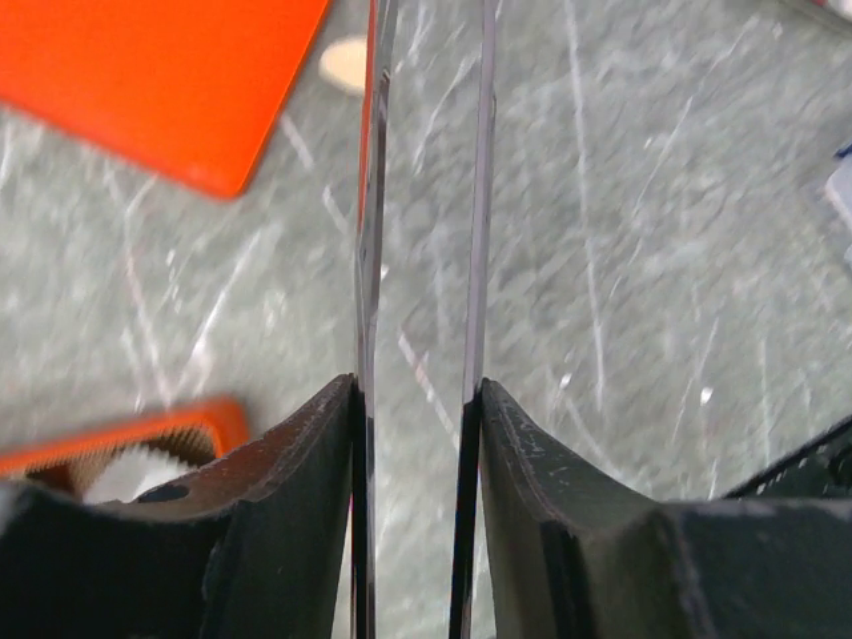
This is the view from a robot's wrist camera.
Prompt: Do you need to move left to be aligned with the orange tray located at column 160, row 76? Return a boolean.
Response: true

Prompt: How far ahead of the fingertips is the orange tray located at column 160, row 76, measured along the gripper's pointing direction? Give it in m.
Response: 0.245

